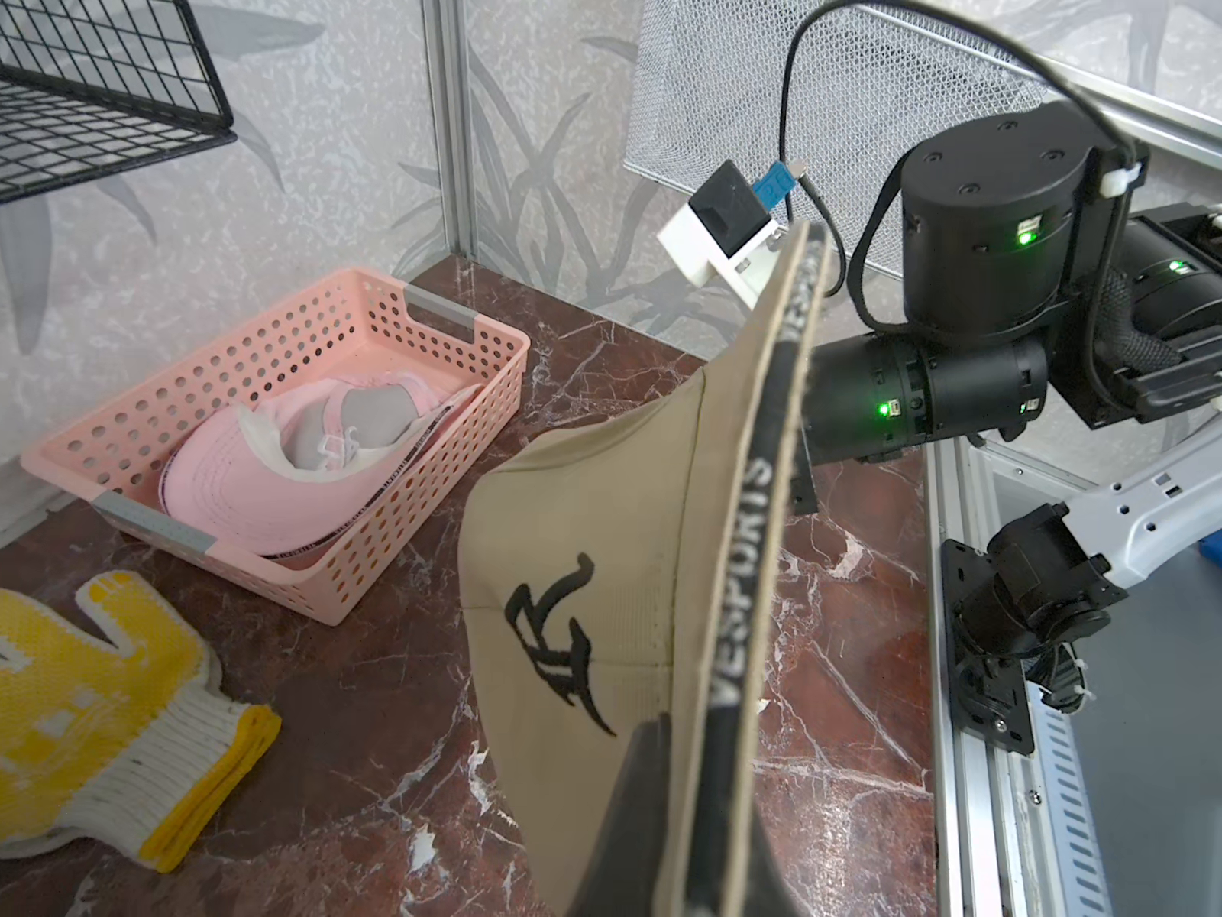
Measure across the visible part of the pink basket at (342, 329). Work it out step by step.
Real size ≈ 30.4 cm
Edges: (170, 551), (397, 279)
Size in the image = √((397 − 170)² + (551 − 279)²) = 354 px
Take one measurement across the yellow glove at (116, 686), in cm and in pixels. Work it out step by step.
Real size ≈ 17.0 cm
Edges: (116, 571), (116, 847)
Size in the image = 847 − 571 = 276 px
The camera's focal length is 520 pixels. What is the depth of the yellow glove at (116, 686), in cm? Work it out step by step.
Distance from the camera = focal length × real size / size in the image = 520 × 17.0 / 276 = 32.0 cm
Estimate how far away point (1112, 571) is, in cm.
37.5
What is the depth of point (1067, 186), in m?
0.165
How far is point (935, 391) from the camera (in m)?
0.228
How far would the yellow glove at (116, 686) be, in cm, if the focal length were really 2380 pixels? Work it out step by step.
Distance from the camera = focal length × real size / size in the image = 2380 × 17.0 / 276 = 146.6 cm
